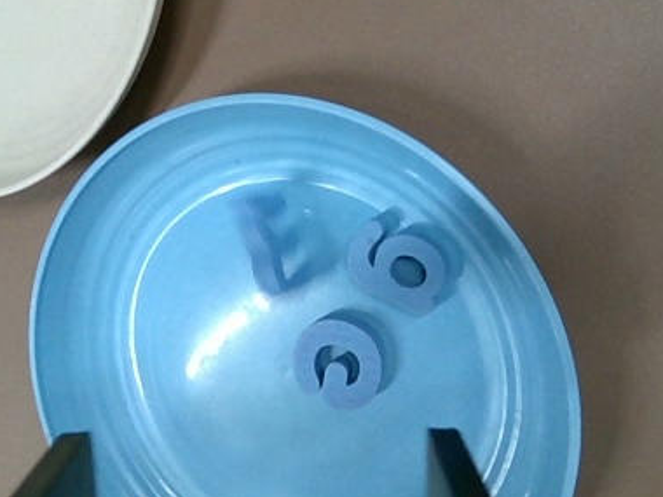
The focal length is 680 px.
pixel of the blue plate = [91, 288]
